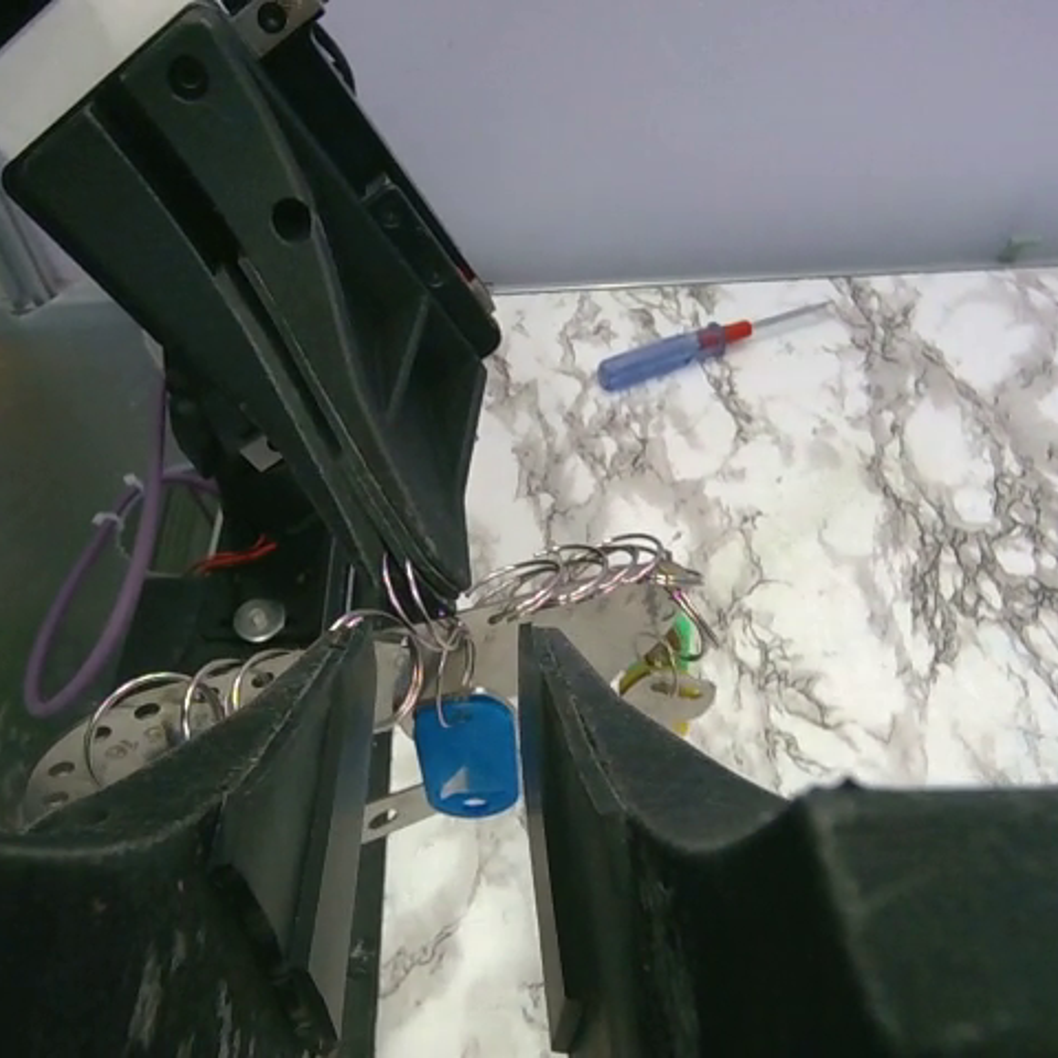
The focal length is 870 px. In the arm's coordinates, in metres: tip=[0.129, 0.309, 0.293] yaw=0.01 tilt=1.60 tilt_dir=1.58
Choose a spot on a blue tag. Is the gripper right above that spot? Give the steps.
Blue tag: pixel (466, 754)
Where the gripper would land: (450, 718)
Gap right in the image ≈ 0.002 m
Gap up in the image ≈ -0.004 m
Image right, in the arm's axes = (cos(yaw), sin(yaw)) = (cos(0.01), sin(0.01)) = (1.000, 0.010)
Image up, in the arm's axes = (-sin(yaw), cos(yaw)) = (-0.010, 1.000)
Move = gap right × image right + gap up × image up = 0.002 × (1.000, 0.010) + (-0.004) × (-0.010, 1.000) = (0.002, -0.004) m
New position = tip + move = (0.129, 0.309) + (0.002, -0.004) = (0.131, 0.305) m
Length of the move = √(0.002² + (-0.004)²) = 0.004 m
Lined up (within 0.02 m)? 0.004 < 0.02, so yes
